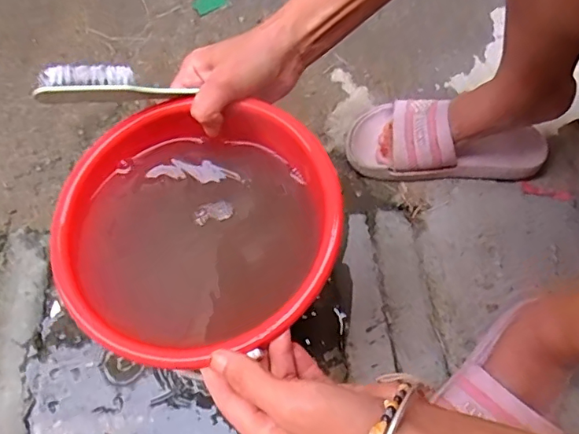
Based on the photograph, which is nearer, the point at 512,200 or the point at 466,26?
the point at 512,200

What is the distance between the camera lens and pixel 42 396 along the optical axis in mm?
471

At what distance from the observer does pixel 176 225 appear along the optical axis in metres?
0.393

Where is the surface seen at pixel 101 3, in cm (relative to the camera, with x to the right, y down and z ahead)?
(-26.4, -29.9, 70.4)

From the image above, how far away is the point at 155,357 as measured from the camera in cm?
32.9

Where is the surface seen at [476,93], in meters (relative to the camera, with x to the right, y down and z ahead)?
(0.205, -0.135, 0.552)

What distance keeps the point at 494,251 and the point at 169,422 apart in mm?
393

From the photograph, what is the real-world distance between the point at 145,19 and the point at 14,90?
0.650 ft

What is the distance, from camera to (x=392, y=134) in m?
0.600

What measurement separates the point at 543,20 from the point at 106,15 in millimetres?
566

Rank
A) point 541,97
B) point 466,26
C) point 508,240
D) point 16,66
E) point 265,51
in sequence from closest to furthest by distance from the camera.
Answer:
point 265,51 < point 541,97 < point 508,240 < point 16,66 < point 466,26

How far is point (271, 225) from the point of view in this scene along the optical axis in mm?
384

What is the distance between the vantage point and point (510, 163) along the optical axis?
0.606 metres

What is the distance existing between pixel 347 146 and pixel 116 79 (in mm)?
317

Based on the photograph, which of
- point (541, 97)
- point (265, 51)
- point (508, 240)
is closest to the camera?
point (265, 51)

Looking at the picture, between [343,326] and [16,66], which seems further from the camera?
[16,66]

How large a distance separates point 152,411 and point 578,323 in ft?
1.223

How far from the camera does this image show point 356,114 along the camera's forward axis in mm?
649

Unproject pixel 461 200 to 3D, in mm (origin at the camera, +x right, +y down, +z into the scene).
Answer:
(209, -20, 612)

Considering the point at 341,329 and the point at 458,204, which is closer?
the point at 341,329

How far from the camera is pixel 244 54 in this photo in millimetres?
378

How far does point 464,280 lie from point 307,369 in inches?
11.12

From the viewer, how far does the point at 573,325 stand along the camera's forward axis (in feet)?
1.241
